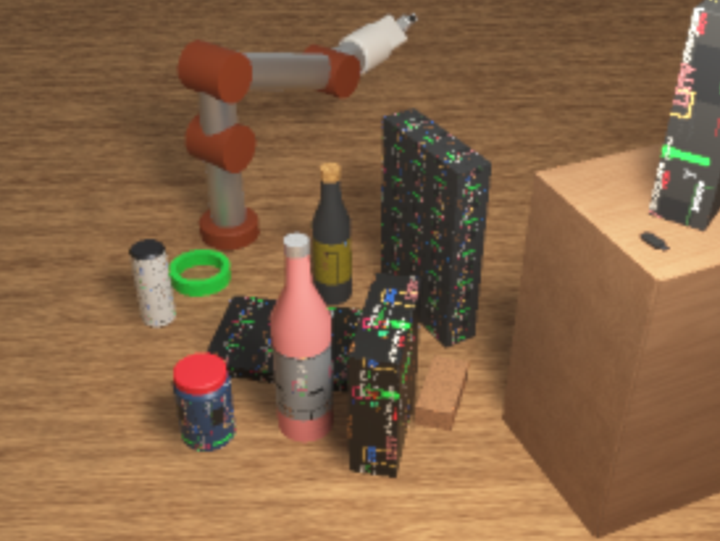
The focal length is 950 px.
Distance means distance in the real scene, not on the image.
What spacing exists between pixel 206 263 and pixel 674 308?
0.87 metres

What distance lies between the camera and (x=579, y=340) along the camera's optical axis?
3.486 feet

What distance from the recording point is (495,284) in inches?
61.09

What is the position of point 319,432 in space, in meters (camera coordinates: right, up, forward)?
(-0.055, -0.217, 1.261)

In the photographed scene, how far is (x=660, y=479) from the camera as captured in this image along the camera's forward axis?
3.653 ft

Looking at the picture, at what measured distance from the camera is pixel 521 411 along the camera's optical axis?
4.058 feet

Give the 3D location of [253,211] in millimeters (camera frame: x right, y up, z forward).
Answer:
(-187, 103, 1670)

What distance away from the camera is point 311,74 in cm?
165.6

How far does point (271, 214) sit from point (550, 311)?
743 mm

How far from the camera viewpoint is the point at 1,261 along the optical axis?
160.9cm

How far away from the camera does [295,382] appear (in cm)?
120.1

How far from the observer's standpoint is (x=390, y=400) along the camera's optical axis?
1132mm
